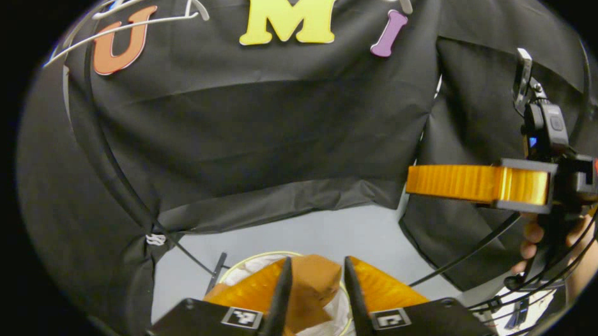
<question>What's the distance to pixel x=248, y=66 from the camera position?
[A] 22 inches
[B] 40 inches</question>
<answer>A</answer>
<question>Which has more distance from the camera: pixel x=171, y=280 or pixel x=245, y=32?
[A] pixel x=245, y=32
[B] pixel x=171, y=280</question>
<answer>B</answer>
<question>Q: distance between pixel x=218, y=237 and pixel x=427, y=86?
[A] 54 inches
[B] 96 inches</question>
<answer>A</answer>
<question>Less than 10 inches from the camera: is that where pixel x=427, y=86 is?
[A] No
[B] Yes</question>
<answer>A</answer>
